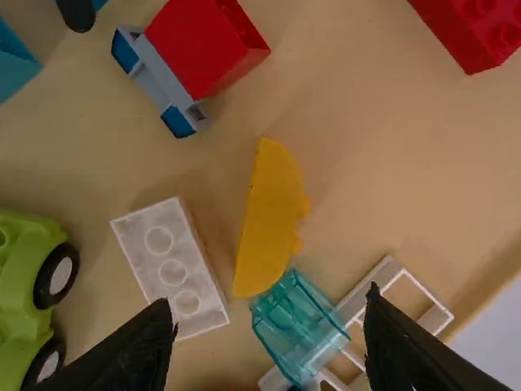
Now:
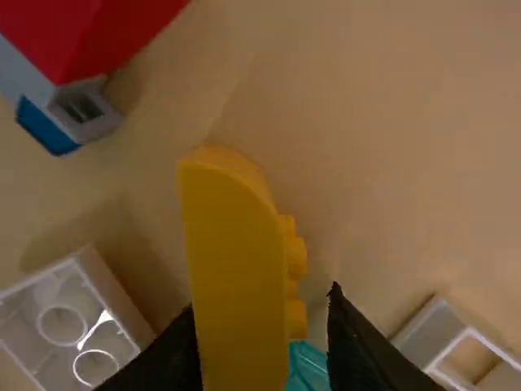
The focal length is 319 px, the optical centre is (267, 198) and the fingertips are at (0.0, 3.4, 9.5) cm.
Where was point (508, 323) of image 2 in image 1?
[434, 279]
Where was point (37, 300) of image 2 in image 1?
[145, 223]
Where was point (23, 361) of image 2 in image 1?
[131, 262]
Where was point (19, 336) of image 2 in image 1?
[132, 245]
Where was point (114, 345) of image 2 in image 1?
[187, 257]
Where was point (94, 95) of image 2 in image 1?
[200, 109]
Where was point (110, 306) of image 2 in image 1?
[190, 230]
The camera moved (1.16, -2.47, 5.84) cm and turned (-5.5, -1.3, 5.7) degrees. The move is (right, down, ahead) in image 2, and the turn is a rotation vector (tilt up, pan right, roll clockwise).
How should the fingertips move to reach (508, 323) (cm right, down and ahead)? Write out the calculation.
Match in image 1: (434, 279)
Lens distortion: small
Without the rotation = (434, 279) rotated by (5.5, 1.3, -5.7) degrees = (446, 231)
Shift in y = 231 − 323 = -92 px
Pixels from centre = 231 − 198 = 33 px
Depth = (focal length × move down − pixels from centre × move ahead) / shift = (319 × (-2.47) − 33 × 5.84) / (-92) = (-787.93 − 192.72) / (-92) = -980.65 / (-92) = 10.7 cm
Right of the camera ≈ 8.2 cm
Down from the camera ≈ 4.3 cm
Offset = (right, down, depth) − fingertips = (8.2, 4.3, 10.7) − (0.0, 3.4, 9.5) = (8.2, 0.9, 1.2) cm
Is that point where the fingertips would close? no
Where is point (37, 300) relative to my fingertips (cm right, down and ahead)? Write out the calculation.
Match in image 1: (145, 223)
Lens distortion: small
Without the rotation = (145, 223) rotated by (5.5, 1.3, -5.7) degrees = (155, 204)
Shift in x = 155 − 37 = 118 px
Pixels from centre = 155 − 267 = -112 px
Depth = (focal length × move right − pixels from centre × move ahead) / shift = (319 × 1.16 − (-112) × 5.84) / 118 = (370.04 − (-654.08)) / 118 = 1024.12 / 118 = 8.7 cm
Right of the camera = (x − centre x) × depth / focal length = (37 − 267) × 8.7 / 319 = -6.3 cm
Down from the camera = (y − centre y) × depth / focal length = (300 − 198) × 8.7 / 319 = 2.8 cm
Offset = (right, down, depth) − fingertips = (-6.3, 2.8, 8.7) − (0.0, 3.4, 9.5) = (-6.3, -0.6, -0.8) cm
Is that point where the fingertips would close? no
